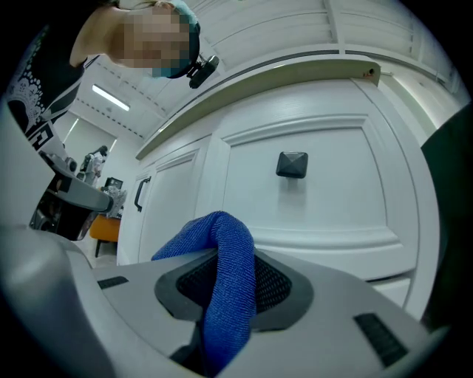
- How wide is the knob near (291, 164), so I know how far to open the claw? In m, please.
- About 0.030 meters
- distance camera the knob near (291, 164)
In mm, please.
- About 105 millimeters
